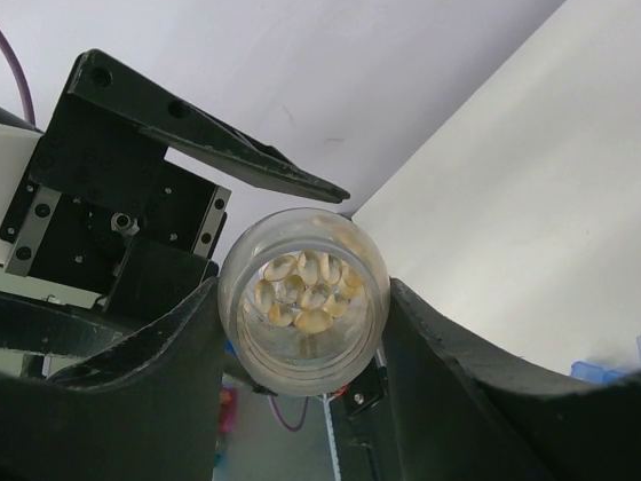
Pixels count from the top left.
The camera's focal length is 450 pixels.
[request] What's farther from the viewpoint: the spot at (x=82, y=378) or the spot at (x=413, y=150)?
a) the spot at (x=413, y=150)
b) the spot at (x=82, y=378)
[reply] a) the spot at (x=413, y=150)
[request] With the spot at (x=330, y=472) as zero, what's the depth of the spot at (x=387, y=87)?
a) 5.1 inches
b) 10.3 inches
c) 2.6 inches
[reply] a) 5.1 inches
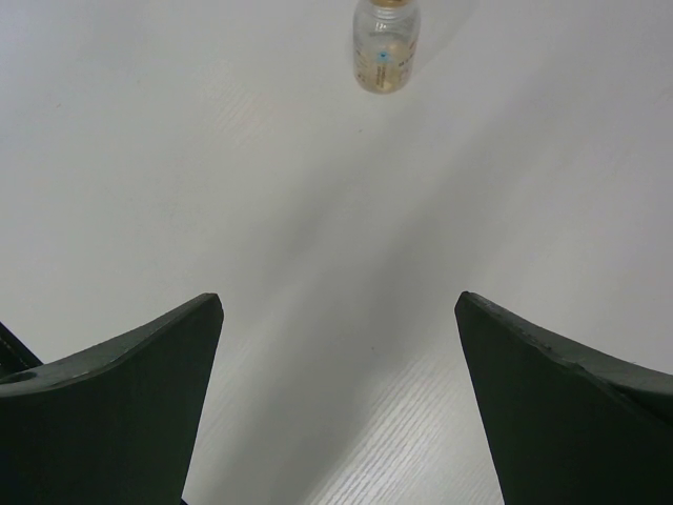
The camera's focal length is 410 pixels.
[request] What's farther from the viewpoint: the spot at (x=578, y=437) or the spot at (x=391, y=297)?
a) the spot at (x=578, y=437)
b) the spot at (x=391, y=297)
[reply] b) the spot at (x=391, y=297)
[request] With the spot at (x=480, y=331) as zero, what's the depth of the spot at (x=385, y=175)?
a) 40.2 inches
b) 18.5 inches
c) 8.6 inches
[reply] c) 8.6 inches
